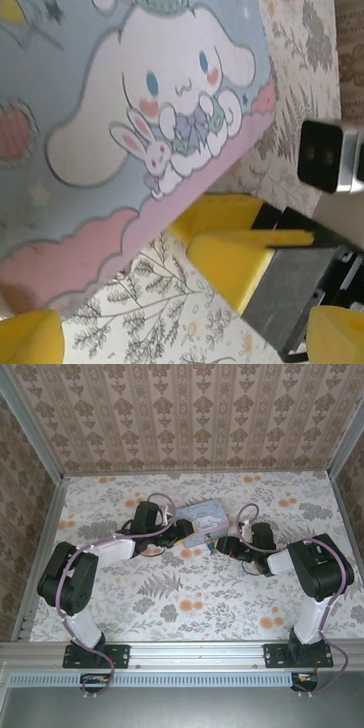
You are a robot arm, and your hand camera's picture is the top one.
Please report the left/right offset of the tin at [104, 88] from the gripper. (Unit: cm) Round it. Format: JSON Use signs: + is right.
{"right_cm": -2}
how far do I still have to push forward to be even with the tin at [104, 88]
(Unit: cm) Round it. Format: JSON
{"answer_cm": 4}
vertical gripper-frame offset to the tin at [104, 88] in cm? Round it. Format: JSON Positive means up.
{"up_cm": 5}
